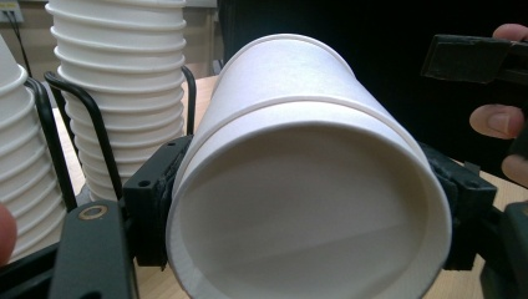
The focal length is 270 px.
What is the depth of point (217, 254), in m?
0.074
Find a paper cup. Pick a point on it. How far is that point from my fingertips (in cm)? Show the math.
Where the fingertips would meet: at (286, 167), depth: about 11.4 cm
Paper cup: at (309, 214), depth: about 6.9 cm
Forward = object depth - fingertip depth = 6.9 - 11.4 = -4.5 cm
Right of the fingertips: about 0.2 cm
Down from the fingertips: about 0.9 cm
Total distance = sqrt(forward^2 + right^2 + down^2) = sqrt((-4.5)^2 + 0.2^2 + 0.9^2) = 4.6 cm
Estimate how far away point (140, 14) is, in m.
0.164
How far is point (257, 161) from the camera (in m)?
0.064
